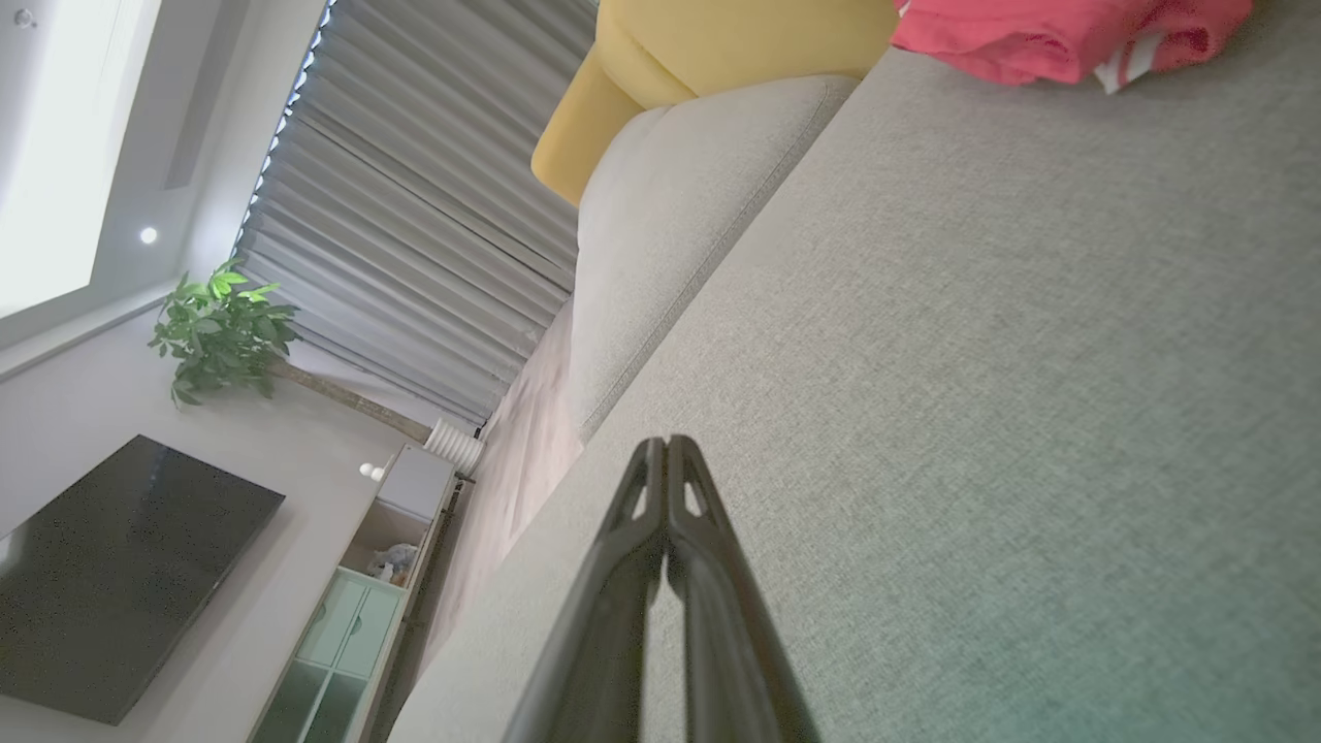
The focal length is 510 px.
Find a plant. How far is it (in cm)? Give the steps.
Position in the image: (223, 329)
Edge pixels: (215, 270), (229, 389)
Apparent size = sqrt((229 - 215)^2 + (389 - 270)^2) = 120 px
Real size: about 68.7 cm
Depth = focal length * real size / apparent size = 510 * 68.7 / 120 = 292.0 cm
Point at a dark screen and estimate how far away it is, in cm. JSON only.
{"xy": [114, 579], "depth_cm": 184.4}
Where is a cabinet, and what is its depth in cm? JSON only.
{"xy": [352, 628], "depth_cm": 205.1}
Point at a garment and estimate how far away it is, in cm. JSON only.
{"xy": [1064, 37], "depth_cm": 15.1}
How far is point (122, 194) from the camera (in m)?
2.512
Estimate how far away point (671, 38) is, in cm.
103.9
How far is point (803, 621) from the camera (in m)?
0.168
